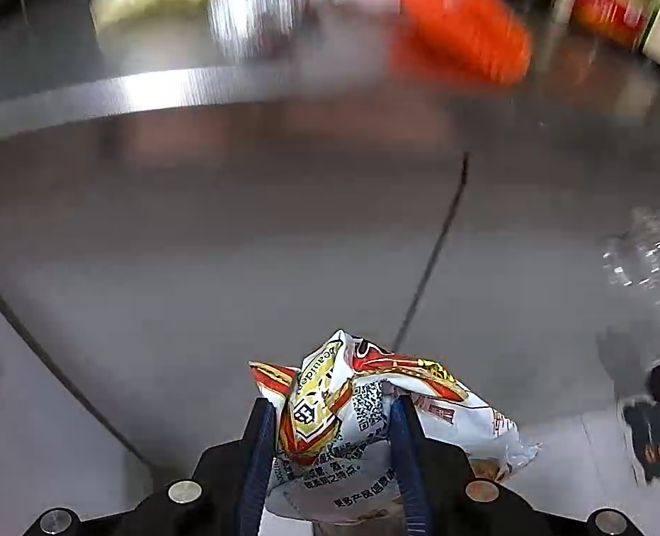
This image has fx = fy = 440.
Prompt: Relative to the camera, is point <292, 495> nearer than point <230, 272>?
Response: Yes

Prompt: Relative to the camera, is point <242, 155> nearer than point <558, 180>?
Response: Yes

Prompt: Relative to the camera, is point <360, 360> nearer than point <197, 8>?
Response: Yes

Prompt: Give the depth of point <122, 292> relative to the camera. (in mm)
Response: 319

